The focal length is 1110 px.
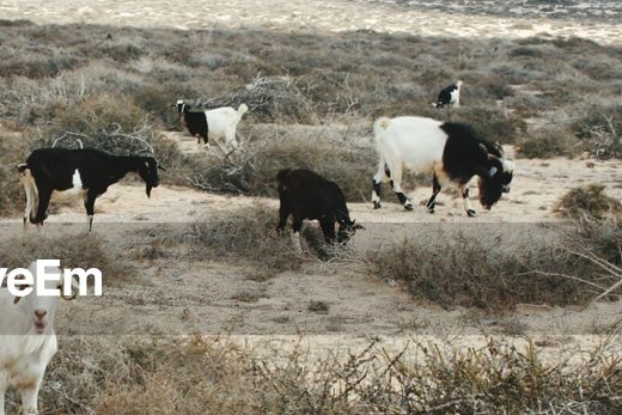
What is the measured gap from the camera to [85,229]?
1113cm

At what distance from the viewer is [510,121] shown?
18.5 m

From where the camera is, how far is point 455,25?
1748 inches

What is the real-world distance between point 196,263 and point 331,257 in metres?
1.24

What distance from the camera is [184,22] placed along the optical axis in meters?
40.5

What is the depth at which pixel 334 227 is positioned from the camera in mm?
10547

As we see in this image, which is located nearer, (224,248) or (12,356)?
(12,356)

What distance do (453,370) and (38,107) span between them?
446 inches

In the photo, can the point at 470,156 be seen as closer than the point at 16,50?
Yes

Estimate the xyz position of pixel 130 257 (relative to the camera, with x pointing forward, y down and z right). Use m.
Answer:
(10.03, 0.45, -1.64)

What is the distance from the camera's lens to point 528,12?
53347 mm

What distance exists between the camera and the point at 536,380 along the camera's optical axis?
502 cm

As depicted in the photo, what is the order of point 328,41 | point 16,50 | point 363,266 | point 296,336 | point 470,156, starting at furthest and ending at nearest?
point 328,41 → point 16,50 → point 470,156 → point 363,266 → point 296,336

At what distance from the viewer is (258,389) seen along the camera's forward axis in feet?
17.4

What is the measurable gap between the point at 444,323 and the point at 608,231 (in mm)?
2523

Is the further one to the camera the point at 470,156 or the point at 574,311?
the point at 470,156

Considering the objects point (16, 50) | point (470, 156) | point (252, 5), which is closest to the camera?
point (470, 156)

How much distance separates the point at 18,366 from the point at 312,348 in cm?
268

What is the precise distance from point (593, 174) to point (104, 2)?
3575 centimetres

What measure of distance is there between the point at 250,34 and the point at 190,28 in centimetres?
319

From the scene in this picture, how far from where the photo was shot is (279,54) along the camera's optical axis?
91.3 ft

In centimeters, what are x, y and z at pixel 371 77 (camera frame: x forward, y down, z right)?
(2359, -267, 119)

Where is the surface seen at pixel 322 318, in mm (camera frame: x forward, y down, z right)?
(8634, 858, 81)
